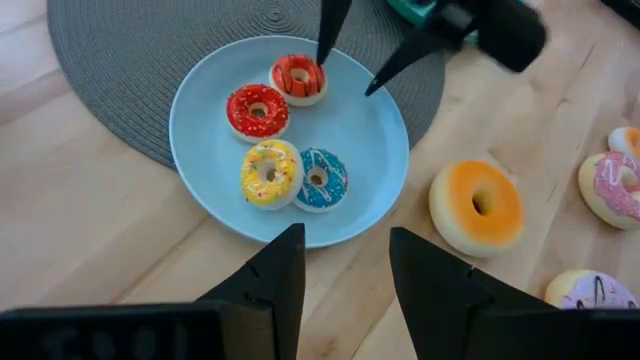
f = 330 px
1. sideways offset the light blue plate seen at (356,150) vs gripper
Answer in millimetres. A rough figure will do. Answer in JSON. Use signs: + is right.
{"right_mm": 18}
2. Distance from the jaw tips to the light blue plate seen at (356,150) along the approach axis (millimetres)? A rough figure will do. Answer in JSON.
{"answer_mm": 173}
